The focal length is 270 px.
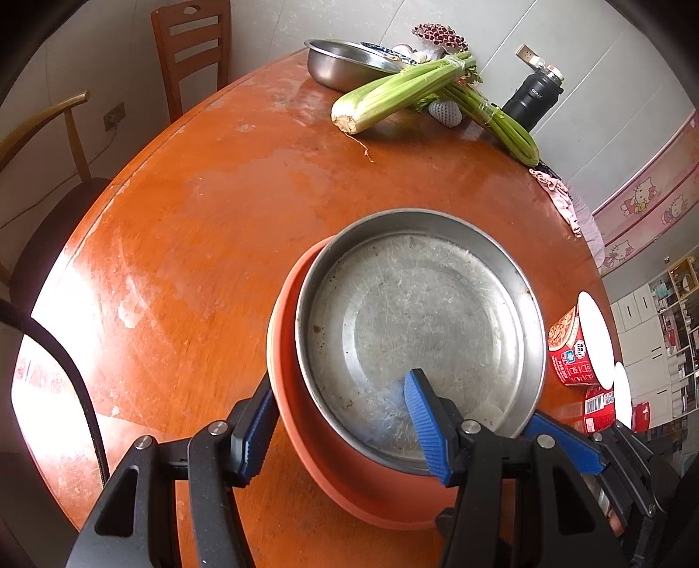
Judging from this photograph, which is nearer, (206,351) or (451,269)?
(206,351)

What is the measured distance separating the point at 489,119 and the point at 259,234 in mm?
509

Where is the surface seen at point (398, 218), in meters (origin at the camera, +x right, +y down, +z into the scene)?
(0.029, -0.049, 0.144)

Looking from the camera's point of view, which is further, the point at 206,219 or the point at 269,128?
the point at 269,128

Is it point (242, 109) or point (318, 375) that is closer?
point (318, 375)

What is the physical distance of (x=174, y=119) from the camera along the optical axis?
580 millimetres

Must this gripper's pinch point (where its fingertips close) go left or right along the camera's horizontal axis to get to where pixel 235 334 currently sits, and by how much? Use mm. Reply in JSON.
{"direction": "left", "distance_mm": 58}

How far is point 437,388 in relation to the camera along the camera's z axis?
0.124 meters

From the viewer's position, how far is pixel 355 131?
241 mm

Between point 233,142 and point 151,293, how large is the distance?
157 millimetres

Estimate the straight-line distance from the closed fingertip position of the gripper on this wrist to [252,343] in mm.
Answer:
52

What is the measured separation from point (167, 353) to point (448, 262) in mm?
165

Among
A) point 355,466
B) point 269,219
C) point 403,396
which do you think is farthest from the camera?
point 269,219

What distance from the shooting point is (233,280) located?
14.4cm

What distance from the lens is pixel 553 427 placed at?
0.094 m

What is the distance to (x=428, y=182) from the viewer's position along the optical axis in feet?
0.849

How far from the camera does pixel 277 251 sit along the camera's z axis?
162mm

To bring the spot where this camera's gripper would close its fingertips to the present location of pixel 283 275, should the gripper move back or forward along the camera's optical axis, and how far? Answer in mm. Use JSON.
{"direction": "forward", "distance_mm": 26}

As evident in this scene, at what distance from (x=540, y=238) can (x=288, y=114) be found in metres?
0.388

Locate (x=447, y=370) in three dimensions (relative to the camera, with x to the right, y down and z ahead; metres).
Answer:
(0.052, 0.033, 0.128)

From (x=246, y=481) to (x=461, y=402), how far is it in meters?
0.106

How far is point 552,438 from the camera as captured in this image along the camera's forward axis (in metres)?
0.060

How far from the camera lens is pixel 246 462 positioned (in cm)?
6.6

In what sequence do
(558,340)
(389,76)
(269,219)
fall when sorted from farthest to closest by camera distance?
(389,76)
(558,340)
(269,219)

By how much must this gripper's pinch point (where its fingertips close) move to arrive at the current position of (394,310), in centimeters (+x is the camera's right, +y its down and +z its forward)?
(2.5, -3.2, 0.6)

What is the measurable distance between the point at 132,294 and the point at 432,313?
0.562 feet

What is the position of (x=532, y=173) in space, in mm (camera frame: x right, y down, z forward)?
(448, -318, 475)
